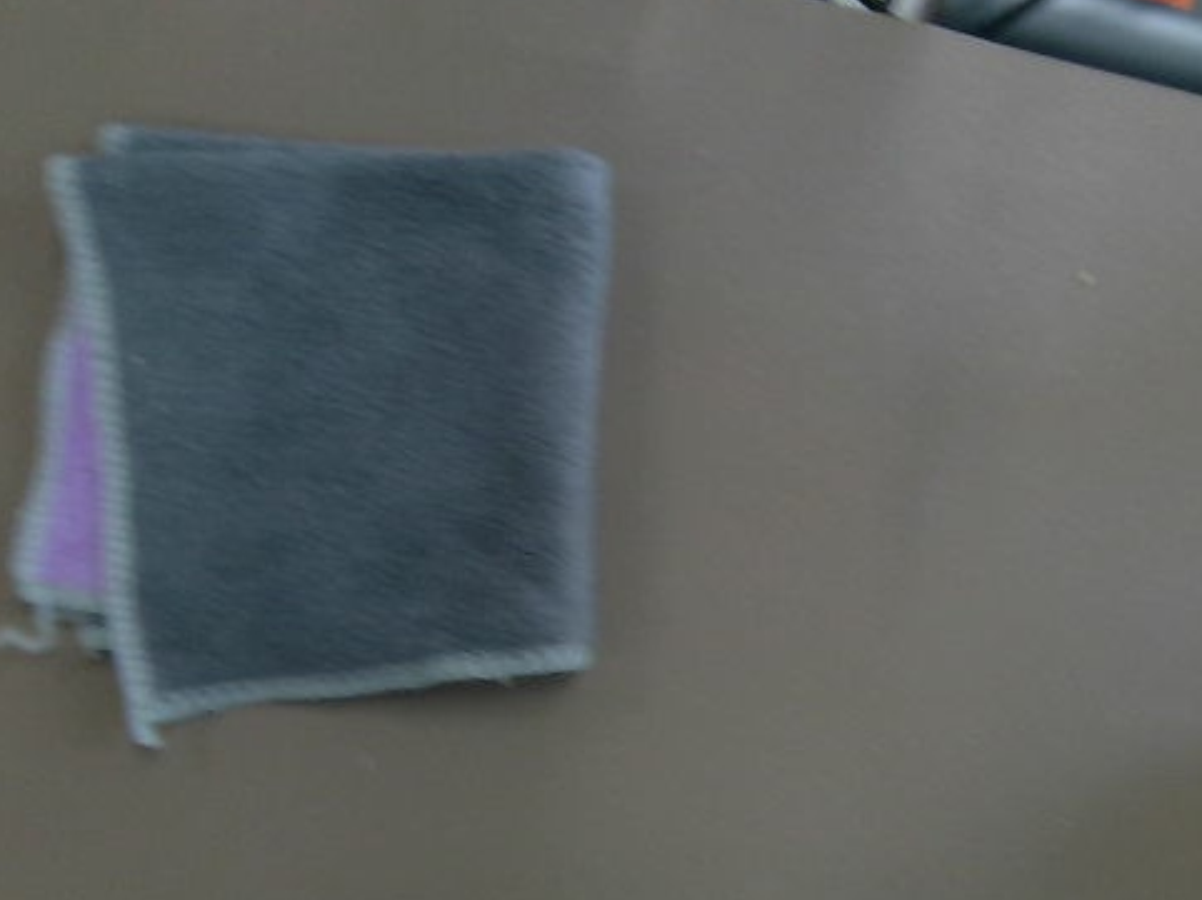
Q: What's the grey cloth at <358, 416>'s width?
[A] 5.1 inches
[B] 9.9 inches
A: [A] 5.1 inches
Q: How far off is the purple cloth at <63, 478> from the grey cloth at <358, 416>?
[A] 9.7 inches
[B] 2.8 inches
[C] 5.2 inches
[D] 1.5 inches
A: [B] 2.8 inches
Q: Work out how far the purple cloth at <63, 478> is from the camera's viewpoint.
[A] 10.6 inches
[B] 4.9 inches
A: [A] 10.6 inches
